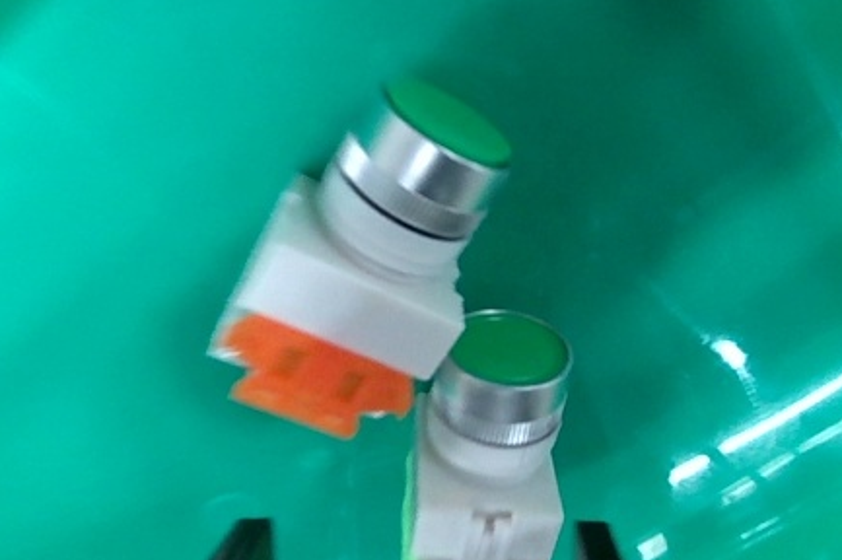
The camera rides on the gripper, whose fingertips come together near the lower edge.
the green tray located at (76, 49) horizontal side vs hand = left
